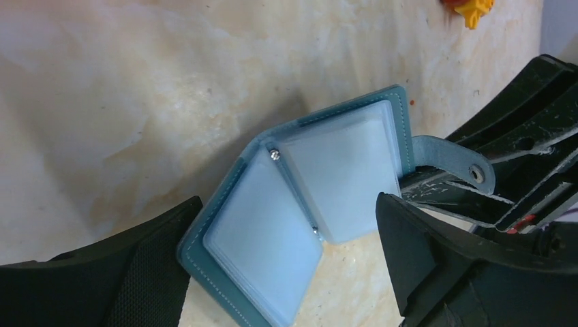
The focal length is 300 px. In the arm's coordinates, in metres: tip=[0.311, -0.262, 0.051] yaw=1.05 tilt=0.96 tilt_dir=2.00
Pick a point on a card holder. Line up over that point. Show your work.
Card holder: at (313, 169)
Spot straight below the gripper: (282, 198)
Error right in the image ≈ 0.015 m
Error up in the image ≈ 0.014 m
Image right, in the arm's axes = (cos(yaw), sin(yaw)) = (cos(1.05), sin(1.05)) = (0.498, 0.867)
Image up, in the arm's axes = (-sin(yaw), cos(yaw)) = (-0.867, 0.498)
Move = error right × image right + error up × image up = 0.015 × (0.498, 0.867) + 0.014 × (-0.867, 0.498) = (-0.005, 0.020) m
New position = tip + move = (0.311, -0.262) + (-0.005, 0.020) = (0.306, -0.242) m
Distance to move = √((-0.005)² + 0.020²) = 0.021 m
Lined up already (within 0.02 m)? 0.021 ≥ 0.02, so no
